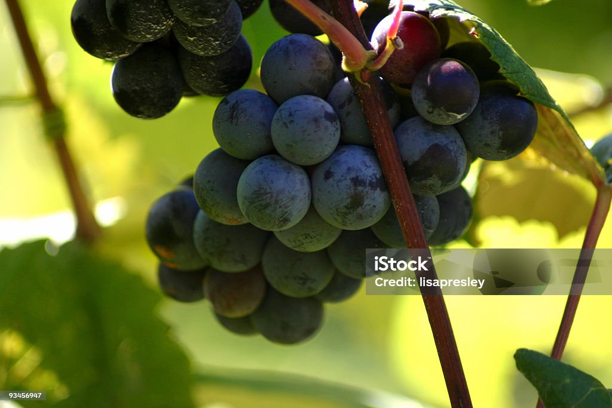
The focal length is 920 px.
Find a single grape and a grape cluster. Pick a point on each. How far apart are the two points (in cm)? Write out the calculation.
Single grape: at (350, 188), depth ≈ 18.9 cm
Grape cluster: at (330, 175), depth ≈ 19.1 cm
Gap in the image plane ≈ 0.5 cm
Depth gap = 19.1 - 18.9 = 0.2 cm
Total distance = sqrt(gap in the image plane^2 + depth gap^2) = sqrt(0.5^2 + 0.2^2) = 0.5 cm
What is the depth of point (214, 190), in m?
0.203
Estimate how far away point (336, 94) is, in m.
0.196
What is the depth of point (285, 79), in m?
0.195
